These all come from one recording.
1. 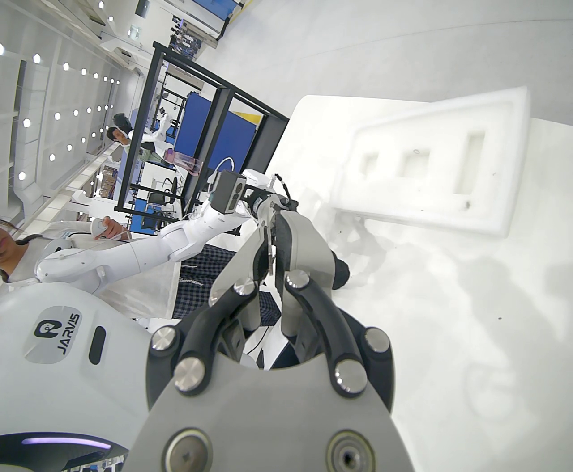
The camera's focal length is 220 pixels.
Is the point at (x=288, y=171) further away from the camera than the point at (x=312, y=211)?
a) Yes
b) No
a
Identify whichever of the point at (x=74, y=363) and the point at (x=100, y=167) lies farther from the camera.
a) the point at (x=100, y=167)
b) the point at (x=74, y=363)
a
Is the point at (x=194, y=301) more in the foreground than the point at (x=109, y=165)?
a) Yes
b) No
a
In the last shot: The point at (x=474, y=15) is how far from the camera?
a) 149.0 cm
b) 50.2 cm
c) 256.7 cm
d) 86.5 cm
d
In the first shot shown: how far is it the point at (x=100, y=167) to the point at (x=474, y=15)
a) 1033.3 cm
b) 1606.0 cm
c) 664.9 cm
c
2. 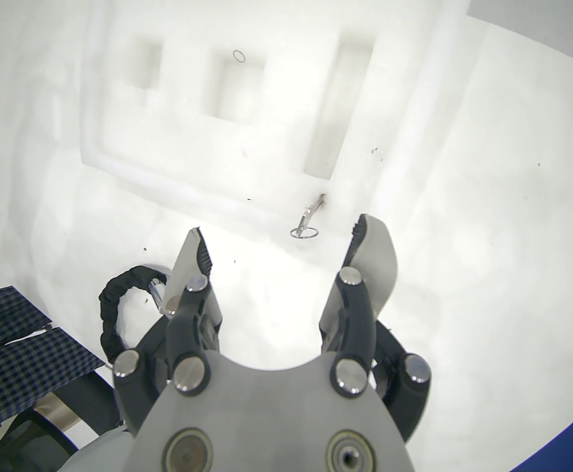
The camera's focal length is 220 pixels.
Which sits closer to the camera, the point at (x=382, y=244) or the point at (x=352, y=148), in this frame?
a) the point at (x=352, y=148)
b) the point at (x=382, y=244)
b
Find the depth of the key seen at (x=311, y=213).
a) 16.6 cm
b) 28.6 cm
a
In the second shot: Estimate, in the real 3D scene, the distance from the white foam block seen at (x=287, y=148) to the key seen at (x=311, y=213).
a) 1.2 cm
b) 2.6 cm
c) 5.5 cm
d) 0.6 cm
c
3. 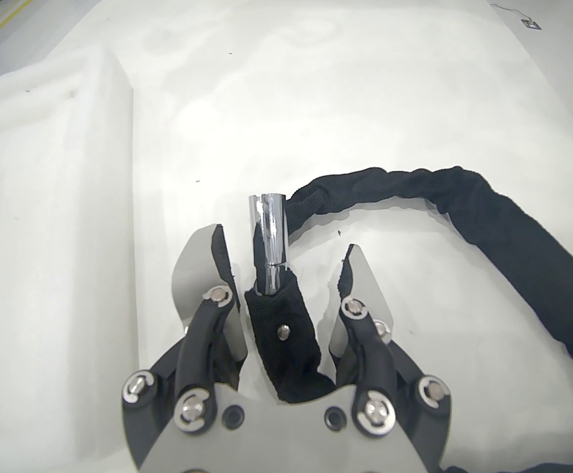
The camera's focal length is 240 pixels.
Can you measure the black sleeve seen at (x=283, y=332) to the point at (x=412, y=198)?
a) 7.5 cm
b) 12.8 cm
b
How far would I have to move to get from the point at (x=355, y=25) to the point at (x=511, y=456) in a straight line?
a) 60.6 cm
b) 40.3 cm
b
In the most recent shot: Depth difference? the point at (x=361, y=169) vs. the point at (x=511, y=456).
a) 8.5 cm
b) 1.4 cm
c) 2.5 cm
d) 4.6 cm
a
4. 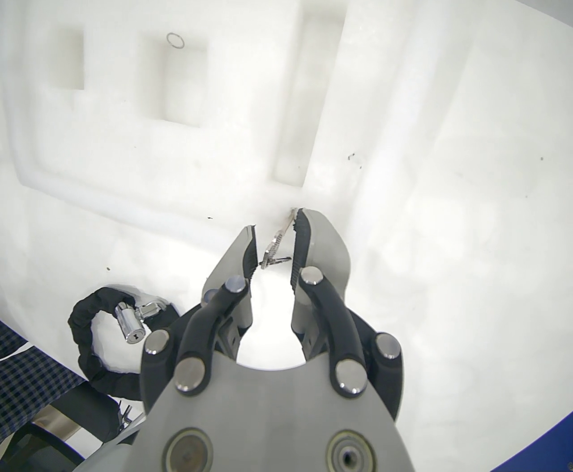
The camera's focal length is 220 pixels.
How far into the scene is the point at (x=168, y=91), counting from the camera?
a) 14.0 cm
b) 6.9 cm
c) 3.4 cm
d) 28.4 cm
a
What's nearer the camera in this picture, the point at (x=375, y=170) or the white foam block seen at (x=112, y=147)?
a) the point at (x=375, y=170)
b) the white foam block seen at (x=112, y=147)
a
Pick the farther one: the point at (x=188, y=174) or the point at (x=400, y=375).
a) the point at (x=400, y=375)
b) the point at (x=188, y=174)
b
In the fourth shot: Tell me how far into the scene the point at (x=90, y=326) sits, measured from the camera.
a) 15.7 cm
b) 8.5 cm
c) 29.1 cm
c
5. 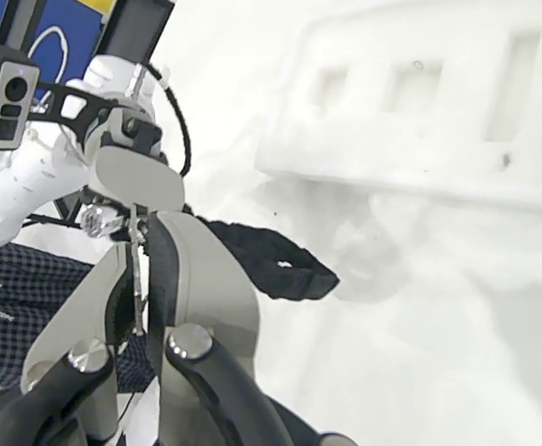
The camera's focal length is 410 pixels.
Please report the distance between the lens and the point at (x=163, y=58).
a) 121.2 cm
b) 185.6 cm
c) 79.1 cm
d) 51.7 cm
c
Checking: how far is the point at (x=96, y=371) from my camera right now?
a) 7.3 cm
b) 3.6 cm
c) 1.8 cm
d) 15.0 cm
a
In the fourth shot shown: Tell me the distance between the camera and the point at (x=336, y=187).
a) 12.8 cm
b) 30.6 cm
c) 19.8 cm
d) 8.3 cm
a
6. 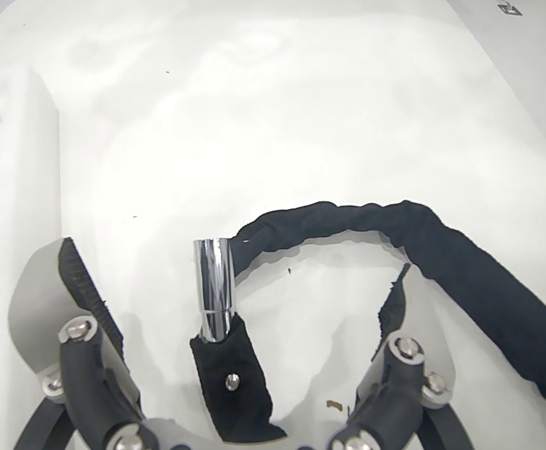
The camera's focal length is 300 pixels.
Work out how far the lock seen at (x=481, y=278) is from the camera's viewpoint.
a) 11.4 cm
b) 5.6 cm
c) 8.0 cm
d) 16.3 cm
d
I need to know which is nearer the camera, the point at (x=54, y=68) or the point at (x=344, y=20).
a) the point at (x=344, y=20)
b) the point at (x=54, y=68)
b
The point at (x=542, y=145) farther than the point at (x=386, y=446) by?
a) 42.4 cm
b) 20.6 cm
b
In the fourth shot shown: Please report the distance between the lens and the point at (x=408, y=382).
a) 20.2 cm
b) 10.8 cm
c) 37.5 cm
a
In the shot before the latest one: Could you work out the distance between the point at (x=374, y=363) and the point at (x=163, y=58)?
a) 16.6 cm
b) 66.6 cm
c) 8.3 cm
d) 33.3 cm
b
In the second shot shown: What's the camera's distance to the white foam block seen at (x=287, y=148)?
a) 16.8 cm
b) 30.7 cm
a
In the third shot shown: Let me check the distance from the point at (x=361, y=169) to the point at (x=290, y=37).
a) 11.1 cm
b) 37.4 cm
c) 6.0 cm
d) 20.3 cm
d
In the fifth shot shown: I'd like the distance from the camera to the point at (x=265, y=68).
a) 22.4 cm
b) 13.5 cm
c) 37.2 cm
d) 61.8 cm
d
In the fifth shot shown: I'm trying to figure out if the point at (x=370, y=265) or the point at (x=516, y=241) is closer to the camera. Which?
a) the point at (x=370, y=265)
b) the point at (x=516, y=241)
b
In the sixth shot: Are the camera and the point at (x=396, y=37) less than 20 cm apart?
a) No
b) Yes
a
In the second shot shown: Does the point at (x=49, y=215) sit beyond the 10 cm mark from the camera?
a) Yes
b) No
a
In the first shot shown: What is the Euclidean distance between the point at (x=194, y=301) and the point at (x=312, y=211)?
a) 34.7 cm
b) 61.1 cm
b
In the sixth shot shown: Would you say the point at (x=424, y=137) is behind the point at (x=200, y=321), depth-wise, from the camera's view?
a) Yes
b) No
a
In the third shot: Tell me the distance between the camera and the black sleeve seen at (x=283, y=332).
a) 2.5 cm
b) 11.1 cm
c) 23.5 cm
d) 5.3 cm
b
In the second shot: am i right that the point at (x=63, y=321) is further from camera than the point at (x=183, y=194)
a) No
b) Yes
b
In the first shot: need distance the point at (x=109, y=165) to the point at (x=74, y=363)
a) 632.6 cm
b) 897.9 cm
a
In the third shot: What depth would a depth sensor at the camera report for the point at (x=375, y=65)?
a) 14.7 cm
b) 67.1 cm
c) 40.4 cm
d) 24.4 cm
d
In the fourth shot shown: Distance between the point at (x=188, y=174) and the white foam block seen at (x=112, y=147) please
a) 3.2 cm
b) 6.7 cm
b
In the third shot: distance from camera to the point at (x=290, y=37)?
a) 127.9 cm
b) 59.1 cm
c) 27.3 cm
c
